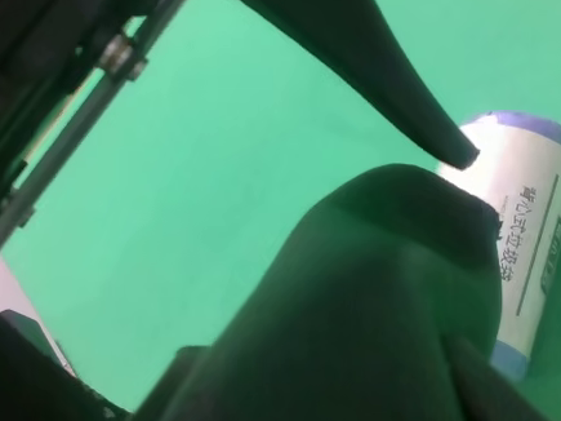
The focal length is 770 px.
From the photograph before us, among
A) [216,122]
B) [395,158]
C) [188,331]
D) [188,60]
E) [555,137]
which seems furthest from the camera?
[188,60]

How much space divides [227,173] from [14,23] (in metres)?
0.420

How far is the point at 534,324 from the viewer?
339 millimetres

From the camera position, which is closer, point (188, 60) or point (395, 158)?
point (395, 158)

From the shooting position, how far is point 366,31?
0.562ft

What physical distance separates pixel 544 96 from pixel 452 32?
9.2cm

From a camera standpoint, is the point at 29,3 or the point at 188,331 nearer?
the point at 29,3

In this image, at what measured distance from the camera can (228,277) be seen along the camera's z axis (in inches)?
19.85

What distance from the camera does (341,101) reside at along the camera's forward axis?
0.522 meters

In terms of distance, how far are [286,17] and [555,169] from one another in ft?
0.719

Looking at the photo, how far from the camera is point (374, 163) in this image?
0.474 m

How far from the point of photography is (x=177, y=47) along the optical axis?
0.694 meters

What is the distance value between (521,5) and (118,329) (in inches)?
13.39

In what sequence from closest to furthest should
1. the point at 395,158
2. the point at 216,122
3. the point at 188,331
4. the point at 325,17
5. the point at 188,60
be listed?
1. the point at 325,17
2. the point at 395,158
3. the point at 188,331
4. the point at 216,122
5. the point at 188,60

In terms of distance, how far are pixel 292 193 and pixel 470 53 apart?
14.2cm

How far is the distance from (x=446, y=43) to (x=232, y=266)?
0.649 feet

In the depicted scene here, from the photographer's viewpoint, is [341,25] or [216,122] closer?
[341,25]

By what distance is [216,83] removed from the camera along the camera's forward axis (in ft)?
2.058

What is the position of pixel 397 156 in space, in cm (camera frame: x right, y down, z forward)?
(7.1, -3.2, 46.5)

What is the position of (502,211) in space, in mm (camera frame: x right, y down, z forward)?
(97, 0, 339)

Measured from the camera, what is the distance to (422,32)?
506 mm

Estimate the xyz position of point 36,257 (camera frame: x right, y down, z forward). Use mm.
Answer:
(-204, 39, 660)

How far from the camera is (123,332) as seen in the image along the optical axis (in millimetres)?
543
